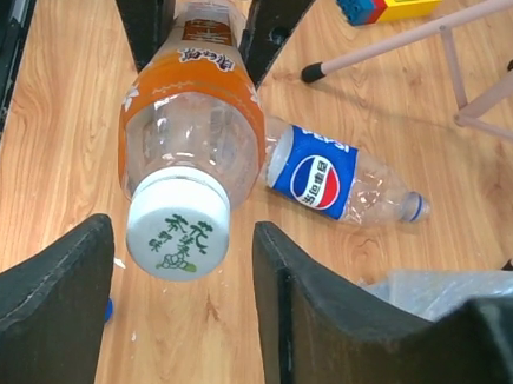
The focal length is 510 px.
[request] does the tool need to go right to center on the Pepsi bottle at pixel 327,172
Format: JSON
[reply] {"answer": true}
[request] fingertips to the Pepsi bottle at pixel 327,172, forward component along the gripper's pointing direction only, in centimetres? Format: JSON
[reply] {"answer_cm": 22.9}
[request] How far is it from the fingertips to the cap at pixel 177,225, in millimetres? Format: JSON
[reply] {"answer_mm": 10}
